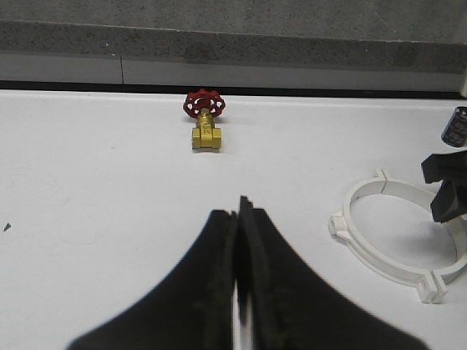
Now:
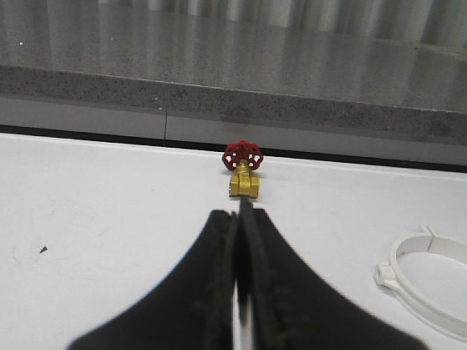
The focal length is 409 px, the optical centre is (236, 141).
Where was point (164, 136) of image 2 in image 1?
[122, 80]
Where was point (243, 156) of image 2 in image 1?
[204, 105]
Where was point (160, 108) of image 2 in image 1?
[113, 54]
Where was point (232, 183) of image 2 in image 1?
[194, 136]
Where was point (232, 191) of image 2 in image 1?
[194, 144]
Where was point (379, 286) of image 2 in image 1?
[332, 235]
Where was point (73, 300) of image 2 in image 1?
[43, 279]
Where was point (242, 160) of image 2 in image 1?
[204, 110]
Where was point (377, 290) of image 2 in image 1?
[330, 239]
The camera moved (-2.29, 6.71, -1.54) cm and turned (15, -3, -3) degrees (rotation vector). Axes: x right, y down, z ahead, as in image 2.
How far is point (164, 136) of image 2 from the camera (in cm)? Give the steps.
In image 1: (122, 80)
Lens distortion: small
Without the rotation = (122, 80) rotated by (-15, 3, 3) degrees = (146, 183)
Shift in y = 183 − 136 = 47 px
Pixels from centre = 183 − 141 = 42 px
Depth = (focal length × move down − pixels from centre × move ahead) / shift = (409 × 6.71 − 42 × (-1.54)) / 47 = (2744.39 − (-64.68)) / 47 = 2809.07 / 47 = 59.8 cm
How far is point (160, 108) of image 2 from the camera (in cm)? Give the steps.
In image 1: (113, 54)
Lens distortion: small
Without the rotation = (113, 54) rotated by (-15, 3, 3) degrees = (140, 157)
Shift in y = 157 − 108 = 49 px
Pixels from centre = 157 − 141 = 16 px
Depth = (focal length × move down − pixels from centre × move ahead) / shift = (409 × 6.71 − 16 × (-1.54)) / 49 = (2744.39 − (-24.64)) / 49 = 2769.03 / 49 = 56.5 cm
